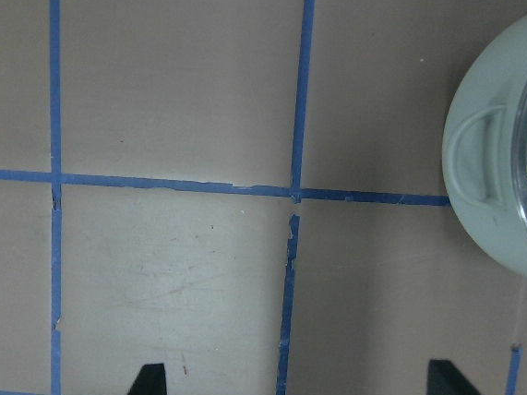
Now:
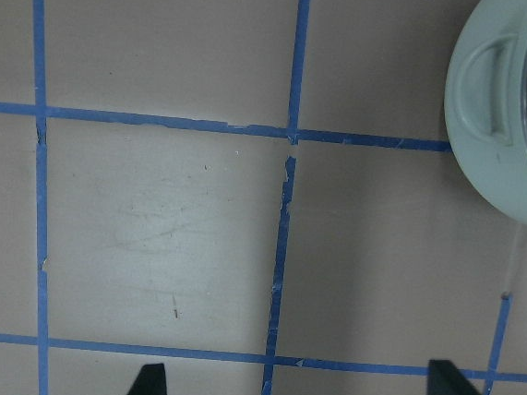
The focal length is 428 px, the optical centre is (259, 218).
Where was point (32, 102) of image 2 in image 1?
[48, 170]
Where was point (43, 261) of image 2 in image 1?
[57, 321]
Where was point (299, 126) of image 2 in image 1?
[302, 186]
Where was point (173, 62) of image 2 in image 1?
[180, 129]
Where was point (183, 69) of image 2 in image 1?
[189, 136]
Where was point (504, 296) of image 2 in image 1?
[513, 348]
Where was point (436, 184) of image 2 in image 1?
[438, 238]
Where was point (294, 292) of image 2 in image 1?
[302, 347]
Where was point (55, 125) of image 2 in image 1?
[70, 191]
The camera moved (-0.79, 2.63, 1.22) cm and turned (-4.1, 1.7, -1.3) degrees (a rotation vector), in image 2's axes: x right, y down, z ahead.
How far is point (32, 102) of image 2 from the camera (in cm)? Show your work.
Match in image 1: (48, 170)
Lens distortion: small
With the camera's turn undone = (48, 170) rotated by (4.1, -1.7, 1.3) degrees = (31, 133)
Shift in y = 133 − 102 = 31 px
Pixels from centre = 133 − 218 = -85 px
Depth = (focal length × move down − pixels from centre × move ahead) / shift = (428 × 2.63 − (-85) × 1.22) / 31 = (1125.64 − (-103.7)) / 31 = 1229.34 / 31 = 39.7 cm
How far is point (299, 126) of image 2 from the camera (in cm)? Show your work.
Match in image 1: (302, 186)
Lens distortion: small
With the camera's turn undone = (302, 186) rotated by (4.1, -1.7, 1.3) degrees = (291, 156)
Shift in y = 156 − 126 = 30 px
Pixels from centre = 156 − 218 = -62 px
Depth = (focal length × move down − pixels from centre × move ahead) / shift = (428 × 2.63 − (-62) × 1.22) / 30 = (1125.64 − (-75.64)) / 30 = 1201.28 / 30 = 40.0 cm
